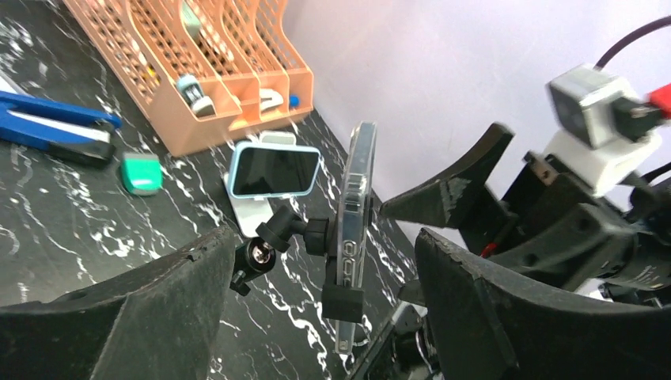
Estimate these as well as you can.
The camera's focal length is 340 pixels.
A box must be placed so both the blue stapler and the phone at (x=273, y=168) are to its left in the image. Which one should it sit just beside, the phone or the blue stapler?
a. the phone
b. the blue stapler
a.
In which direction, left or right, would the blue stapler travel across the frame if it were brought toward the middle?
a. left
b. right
b.
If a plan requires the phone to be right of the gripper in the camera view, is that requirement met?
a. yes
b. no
b.
